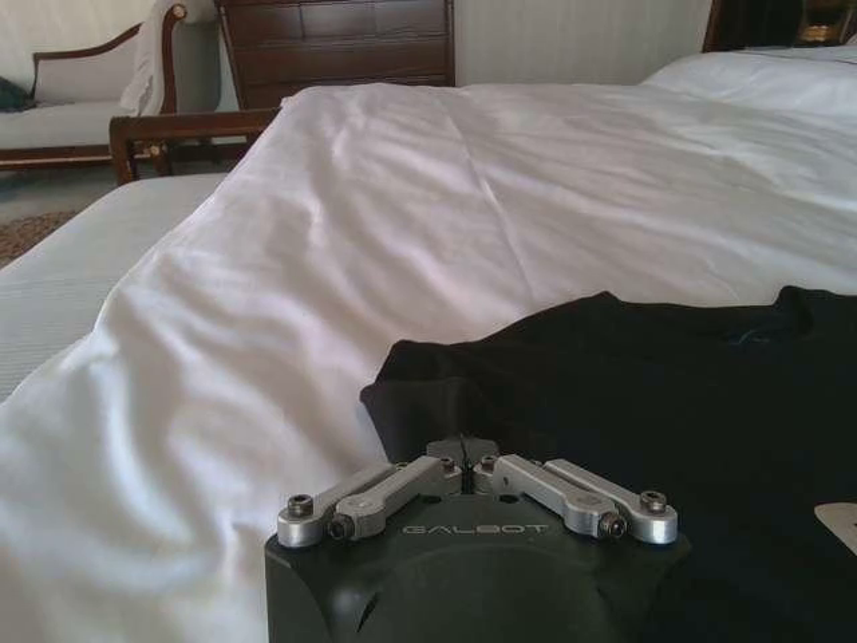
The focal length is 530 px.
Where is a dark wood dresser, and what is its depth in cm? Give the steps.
Position in the image: (289, 46)
Endpoints: (229, 54), (453, 54)
Apparent size = 453 - 229 = 224 px
Actual size ≈ 113.8 cm
Distance = focal length * actual size / apparent size = 530 * 113.8 / 224 = 269.3 cm
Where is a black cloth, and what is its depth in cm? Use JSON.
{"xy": [721, 409], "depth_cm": 31.4}
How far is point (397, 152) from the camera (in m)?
0.808
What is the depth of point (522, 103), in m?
1.106
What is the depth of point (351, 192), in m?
0.671
